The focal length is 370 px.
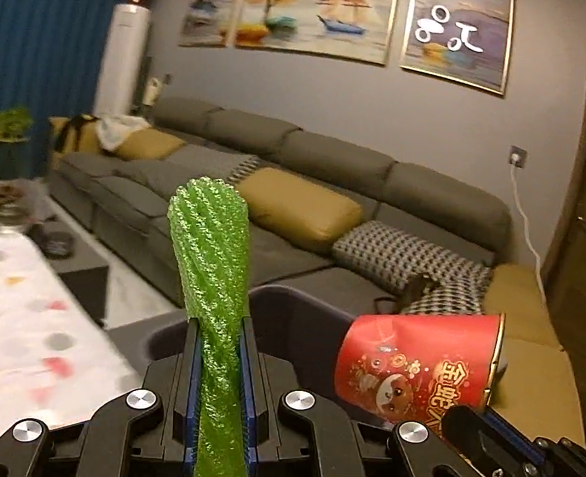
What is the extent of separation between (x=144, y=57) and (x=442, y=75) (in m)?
2.682

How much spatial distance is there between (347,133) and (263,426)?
2090 mm

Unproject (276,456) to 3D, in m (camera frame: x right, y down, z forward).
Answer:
(-0.002, 0.043, 0.064)

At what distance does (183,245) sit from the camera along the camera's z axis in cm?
12.6

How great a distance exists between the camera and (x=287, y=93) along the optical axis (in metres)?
2.231

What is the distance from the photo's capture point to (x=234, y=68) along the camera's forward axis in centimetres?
243.9

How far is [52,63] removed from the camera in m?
2.397

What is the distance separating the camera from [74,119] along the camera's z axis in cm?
226.7

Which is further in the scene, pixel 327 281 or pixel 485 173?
pixel 485 173

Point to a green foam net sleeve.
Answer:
(210, 266)

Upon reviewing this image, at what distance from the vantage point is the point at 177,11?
270.3cm

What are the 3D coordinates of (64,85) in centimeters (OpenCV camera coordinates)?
(-193.5, -137.4, 257.4)

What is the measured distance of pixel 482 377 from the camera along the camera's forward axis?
0.449 feet

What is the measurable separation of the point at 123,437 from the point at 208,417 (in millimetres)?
38

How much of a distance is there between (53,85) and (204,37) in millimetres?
1380

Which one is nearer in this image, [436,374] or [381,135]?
[436,374]

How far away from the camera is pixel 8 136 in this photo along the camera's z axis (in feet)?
3.265

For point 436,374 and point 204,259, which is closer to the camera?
point 204,259
